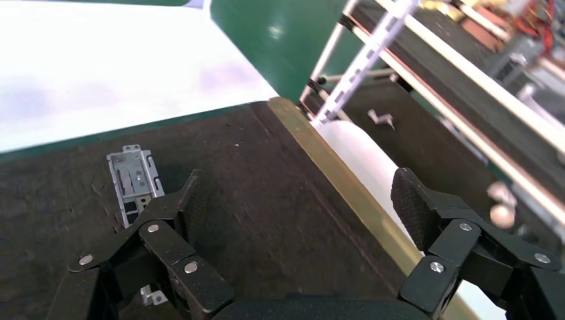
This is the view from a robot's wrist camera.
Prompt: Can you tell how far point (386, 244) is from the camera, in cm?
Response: 32.2cm

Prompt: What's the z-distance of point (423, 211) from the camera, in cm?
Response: 12.4cm

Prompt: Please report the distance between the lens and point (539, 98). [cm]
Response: 86.9cm

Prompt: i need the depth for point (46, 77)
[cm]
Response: 39.6cm

